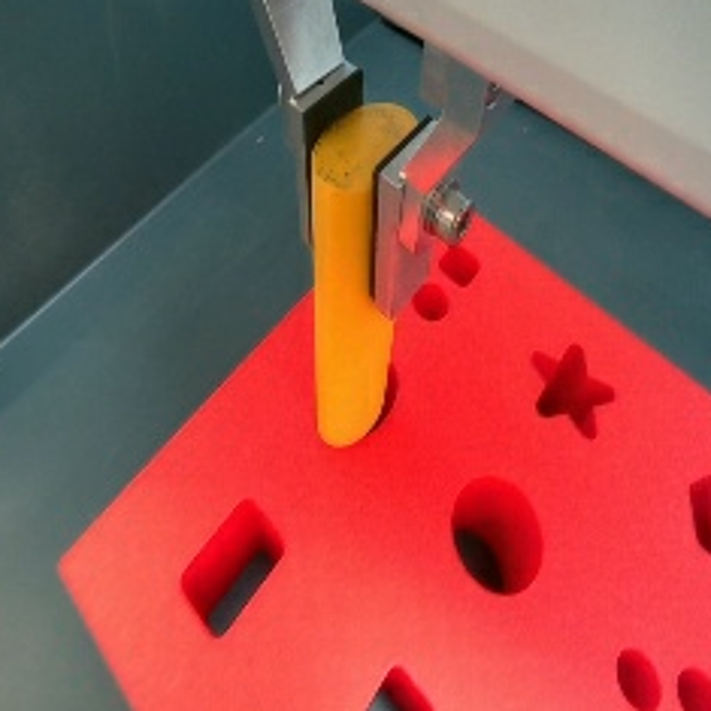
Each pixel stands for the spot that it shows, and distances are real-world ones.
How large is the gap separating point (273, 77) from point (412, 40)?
0.142 m

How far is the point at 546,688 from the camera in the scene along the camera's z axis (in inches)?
6.40

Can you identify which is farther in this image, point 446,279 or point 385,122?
point 446,279

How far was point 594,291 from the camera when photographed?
1.014 feet

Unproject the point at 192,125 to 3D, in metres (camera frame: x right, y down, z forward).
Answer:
(-0.115, -0.122, 0.326)

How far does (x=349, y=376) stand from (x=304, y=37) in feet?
0.281

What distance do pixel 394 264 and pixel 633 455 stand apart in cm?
13.8

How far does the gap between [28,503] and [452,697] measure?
212 mm

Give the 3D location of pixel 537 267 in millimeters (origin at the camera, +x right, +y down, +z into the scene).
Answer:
(93, -34, 247)

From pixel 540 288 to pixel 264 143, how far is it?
223 millimetres

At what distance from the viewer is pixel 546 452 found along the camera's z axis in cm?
20.2

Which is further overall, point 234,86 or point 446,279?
point 234,86

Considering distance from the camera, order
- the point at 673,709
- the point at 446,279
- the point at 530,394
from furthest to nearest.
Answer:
the point at 446,279
the point at 530,394
the point at 673,709

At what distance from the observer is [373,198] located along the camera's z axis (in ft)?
0.410

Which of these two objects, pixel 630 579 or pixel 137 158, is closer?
pixel 630 579

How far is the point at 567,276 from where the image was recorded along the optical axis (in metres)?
0.314

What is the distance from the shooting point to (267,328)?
0.284 meters

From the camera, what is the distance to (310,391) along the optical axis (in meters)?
0.209

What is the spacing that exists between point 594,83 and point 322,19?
0.269 ft

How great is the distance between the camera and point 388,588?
17.4 cm

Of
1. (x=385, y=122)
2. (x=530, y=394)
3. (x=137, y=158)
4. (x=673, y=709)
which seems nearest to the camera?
(x=385, y=122)

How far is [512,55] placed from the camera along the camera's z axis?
0.230ft

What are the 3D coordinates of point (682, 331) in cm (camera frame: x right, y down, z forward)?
(20.2, -1.1, 29.8)
